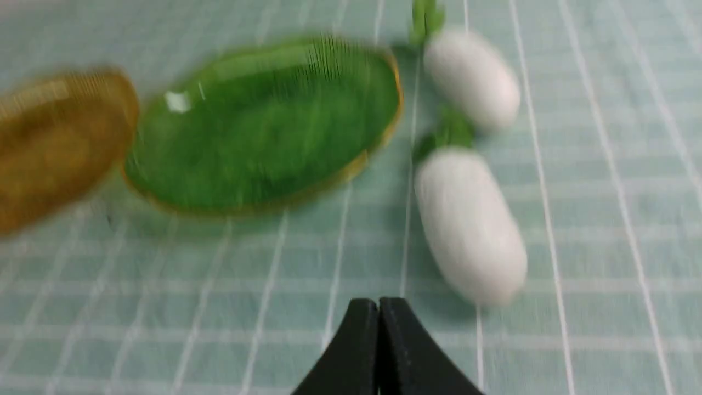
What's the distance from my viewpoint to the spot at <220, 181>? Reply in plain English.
Relative to the camera, the spot at <220, 181> sits at a depth of 363 mm.

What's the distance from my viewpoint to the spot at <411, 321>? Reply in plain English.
Relative to the camera, the spot at <411, 321> sits at a depth of 101 mm.

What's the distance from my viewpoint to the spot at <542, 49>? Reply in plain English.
Relative to the camera, the spot at <542, 49> sits at a depth of 390 mm.

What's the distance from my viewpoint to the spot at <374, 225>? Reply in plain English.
Relative to the camera, the spot at <374, 225> sits at a depth of 332 mm.

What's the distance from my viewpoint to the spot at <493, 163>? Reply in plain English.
Relative to the camera, the spot at <493, 163> sits at a depth of 339 mm.

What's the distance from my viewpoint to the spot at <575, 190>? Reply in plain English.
Relative to the camera, the spot at <575, 190> sits at a depth of 315 mm.

